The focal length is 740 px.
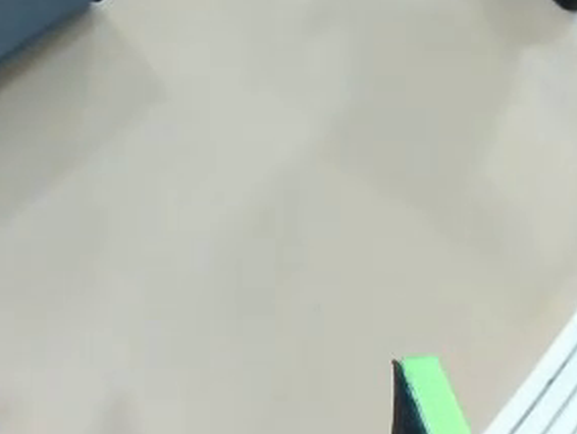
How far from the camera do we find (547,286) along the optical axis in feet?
1.85

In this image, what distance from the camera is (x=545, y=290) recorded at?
1.839 ft

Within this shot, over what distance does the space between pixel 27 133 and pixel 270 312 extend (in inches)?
7.52

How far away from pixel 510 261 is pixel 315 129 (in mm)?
184

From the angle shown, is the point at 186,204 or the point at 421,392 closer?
the point at 421,392

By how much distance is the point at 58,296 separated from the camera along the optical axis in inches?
16.66

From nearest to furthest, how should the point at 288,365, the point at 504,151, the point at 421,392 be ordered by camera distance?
the point at 421,392, the point at 288,365, the point at 504,151

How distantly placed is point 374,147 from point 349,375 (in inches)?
6.45

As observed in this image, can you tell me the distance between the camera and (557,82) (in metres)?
0.63

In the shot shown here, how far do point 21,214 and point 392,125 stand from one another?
274 millimetres

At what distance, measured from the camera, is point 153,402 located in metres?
0.43

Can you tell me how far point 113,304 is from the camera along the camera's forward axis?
1.423 ft

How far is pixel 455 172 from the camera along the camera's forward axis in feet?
1.82

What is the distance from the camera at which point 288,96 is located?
0.52 meters

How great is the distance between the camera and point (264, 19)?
1.727ft

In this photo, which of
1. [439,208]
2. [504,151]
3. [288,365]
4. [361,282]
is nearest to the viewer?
[288,365]

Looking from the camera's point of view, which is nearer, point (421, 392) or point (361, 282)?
point (421, 392)

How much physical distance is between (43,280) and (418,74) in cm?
32.3

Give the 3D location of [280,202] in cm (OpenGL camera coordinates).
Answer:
(-0.5, 0.9, -49.3)

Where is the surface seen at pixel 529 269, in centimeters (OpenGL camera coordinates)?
(18.9, -4.2, -56.0)

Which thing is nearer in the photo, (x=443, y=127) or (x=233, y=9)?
(x=233, y=9)

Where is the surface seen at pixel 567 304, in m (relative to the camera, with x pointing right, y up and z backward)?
(0.226, -0.071, -0.567)

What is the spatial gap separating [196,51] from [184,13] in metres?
0.03
